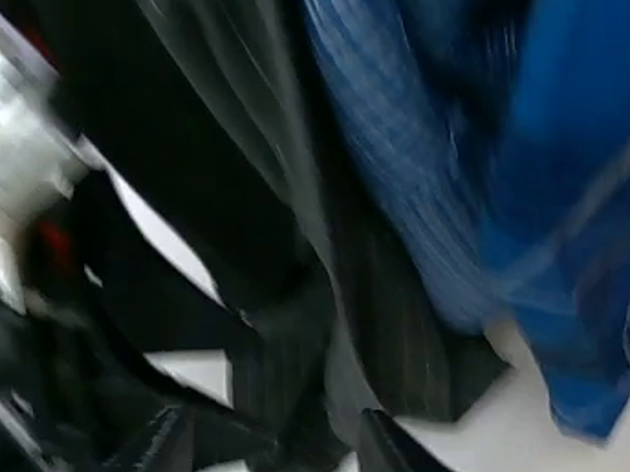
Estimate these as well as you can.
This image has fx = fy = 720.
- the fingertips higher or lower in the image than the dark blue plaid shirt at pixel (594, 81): lower
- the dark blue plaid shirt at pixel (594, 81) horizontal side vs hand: right
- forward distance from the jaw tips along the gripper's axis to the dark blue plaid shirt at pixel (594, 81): 4 cm
